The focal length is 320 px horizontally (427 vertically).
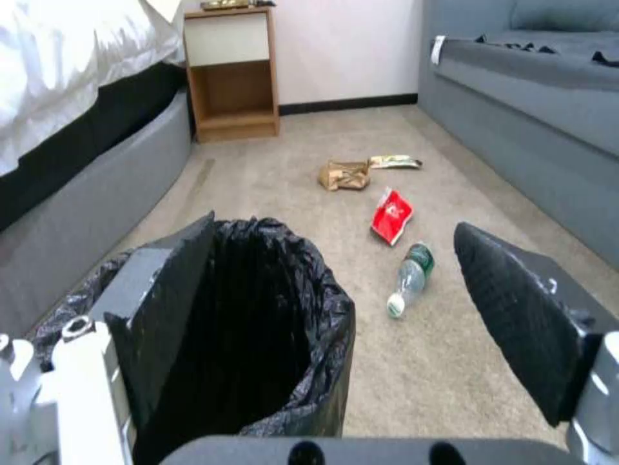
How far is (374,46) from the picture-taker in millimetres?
1746

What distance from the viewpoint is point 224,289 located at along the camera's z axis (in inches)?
14.58

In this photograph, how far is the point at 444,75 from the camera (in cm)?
140.9

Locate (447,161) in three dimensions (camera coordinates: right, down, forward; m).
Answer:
(0.530, -0.204, 1.213)

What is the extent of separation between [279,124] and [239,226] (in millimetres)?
1375

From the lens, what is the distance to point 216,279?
0.365 metres

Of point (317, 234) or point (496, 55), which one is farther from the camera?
point (496, 55)

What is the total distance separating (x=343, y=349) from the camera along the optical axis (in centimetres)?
21.9

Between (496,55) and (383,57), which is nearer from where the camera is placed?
(496,55)

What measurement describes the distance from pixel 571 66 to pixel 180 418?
1019 mm

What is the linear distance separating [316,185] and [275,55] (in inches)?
31.09

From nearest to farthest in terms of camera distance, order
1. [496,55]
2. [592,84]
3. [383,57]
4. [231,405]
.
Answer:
[231,405], [592,84], [496,55], [383,57]

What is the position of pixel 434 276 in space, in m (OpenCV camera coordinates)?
(0.290, 0.078, 0.729)

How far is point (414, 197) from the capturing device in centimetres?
101.4

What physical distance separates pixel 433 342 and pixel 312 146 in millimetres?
965

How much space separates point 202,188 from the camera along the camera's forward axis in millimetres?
1145

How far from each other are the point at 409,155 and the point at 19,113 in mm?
1176

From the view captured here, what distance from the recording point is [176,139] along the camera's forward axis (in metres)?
1.208

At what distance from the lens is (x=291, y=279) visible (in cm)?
34.2

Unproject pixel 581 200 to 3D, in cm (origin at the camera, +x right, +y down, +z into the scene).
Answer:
(67.2, -5.8, 77.1)

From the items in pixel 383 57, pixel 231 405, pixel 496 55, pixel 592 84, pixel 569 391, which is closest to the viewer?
pixel 569 391

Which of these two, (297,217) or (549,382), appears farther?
(297,217)

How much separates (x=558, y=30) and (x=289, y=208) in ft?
4.086
